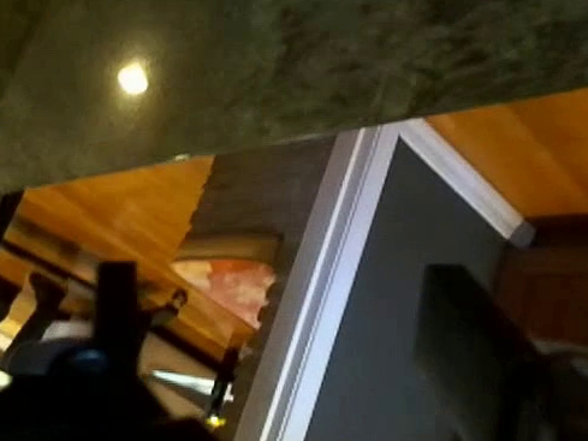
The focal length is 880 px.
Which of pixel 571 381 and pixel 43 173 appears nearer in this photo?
pixel 571 381

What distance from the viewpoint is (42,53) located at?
649 millimetres

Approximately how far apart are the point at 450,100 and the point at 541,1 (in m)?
0.101

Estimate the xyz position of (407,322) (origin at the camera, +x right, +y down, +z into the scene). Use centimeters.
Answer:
(24.8, 23.3, 210.3)

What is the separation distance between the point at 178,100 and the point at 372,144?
4.769 ft

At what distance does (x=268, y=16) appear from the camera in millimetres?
544

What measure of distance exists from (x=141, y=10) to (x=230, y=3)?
0.067 m

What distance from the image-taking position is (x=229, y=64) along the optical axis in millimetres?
597

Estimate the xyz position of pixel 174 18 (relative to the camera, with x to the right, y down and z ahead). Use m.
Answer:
(-0.077, -0.132, 0.570)

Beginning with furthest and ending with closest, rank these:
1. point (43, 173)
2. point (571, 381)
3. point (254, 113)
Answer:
point (43, 173), point (254, 113), point (571, 381)

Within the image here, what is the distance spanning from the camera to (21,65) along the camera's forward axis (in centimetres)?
67.6

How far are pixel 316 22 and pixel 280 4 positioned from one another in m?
0.024

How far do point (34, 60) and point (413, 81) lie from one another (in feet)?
0.955

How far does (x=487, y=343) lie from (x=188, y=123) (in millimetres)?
555

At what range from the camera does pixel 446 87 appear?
0.561 meters

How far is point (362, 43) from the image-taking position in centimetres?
54.5

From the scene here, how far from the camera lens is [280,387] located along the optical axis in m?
1.755

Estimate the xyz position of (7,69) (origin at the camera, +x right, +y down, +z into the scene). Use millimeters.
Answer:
(-230, -124, 686)

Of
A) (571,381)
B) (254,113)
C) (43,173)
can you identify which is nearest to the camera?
(571,381)

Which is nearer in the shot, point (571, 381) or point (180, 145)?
point (571, 381)

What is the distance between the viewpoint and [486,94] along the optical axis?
554 millimetres

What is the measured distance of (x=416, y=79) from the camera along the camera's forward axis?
56.2cm
